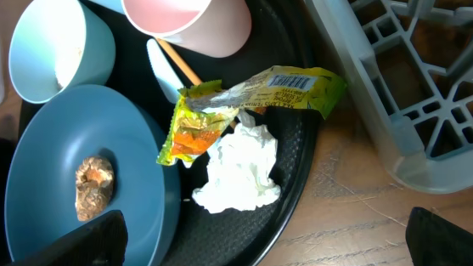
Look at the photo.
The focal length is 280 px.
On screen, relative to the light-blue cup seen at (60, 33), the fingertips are lower.
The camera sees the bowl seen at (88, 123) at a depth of 29 cm.
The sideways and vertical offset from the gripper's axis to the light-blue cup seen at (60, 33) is 24 cm to the left and 4 cm up.
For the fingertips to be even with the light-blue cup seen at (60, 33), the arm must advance 26 cm.
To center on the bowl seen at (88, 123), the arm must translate left.
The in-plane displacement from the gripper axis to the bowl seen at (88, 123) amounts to 19 cm to the left and 4 cm down.
